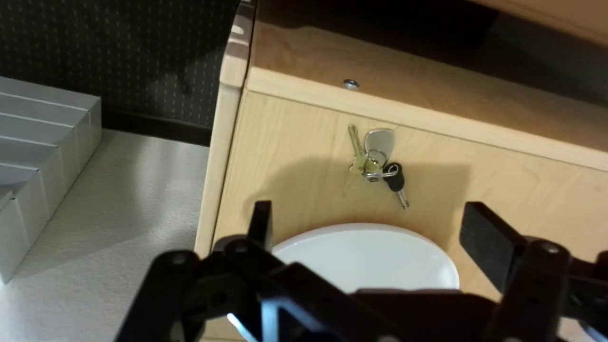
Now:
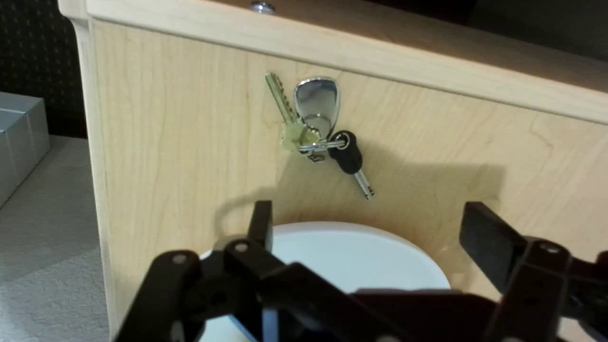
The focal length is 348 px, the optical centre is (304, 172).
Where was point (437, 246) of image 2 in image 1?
[450, 245]
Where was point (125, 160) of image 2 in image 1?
[244, 175]
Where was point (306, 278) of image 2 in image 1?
on the gripper
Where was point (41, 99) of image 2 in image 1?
[99, 98]
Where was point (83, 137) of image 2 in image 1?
[129, 132]
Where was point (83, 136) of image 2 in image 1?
[129, 130]
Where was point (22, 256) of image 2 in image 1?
[90, 235]
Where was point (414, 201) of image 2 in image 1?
[437, 212]
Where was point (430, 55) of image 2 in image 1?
[458, 118]
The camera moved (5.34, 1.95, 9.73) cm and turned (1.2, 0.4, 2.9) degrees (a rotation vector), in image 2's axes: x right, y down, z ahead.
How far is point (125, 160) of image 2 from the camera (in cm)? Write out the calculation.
Same point in image 1: (244, 175)
Lens distortion: small
Without the rotation = (244, 175) rotated by (-1.2, -0.4, -2.9) degrees = (242, 185)
Shift in x = 242 − 125 = 117 px
Pixels from centre = 242 − 304 = -62 px
Depth = (focal length × move right − pixels from centre × move ahead) ÷ shift = (348 × 5.34 − (-62) × 9.73) ÷ 117 = (1858.32 − (-603.26)) ÷ 117 = 2461.58 ÷ 117 = 21.0 cm
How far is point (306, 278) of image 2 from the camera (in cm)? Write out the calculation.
Same point in image 1: it moves with the camera, so can't triangulate
Depth ≈ 9.2 cm
